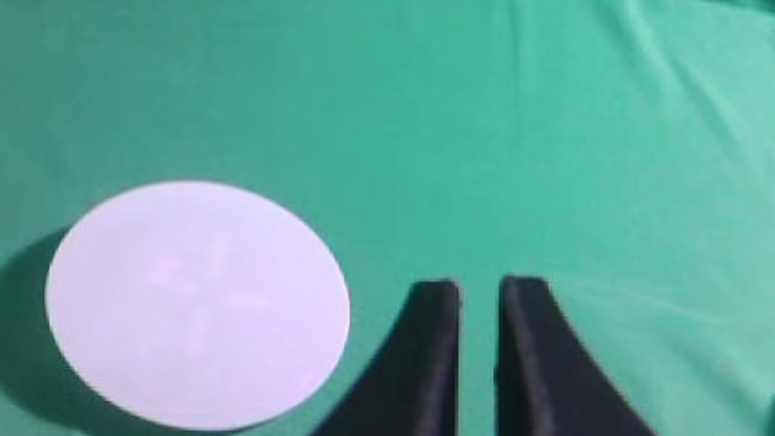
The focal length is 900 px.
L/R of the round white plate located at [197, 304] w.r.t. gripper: left
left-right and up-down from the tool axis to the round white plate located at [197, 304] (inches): left by 4.4, down by 5.2
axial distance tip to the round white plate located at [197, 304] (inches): 8.2
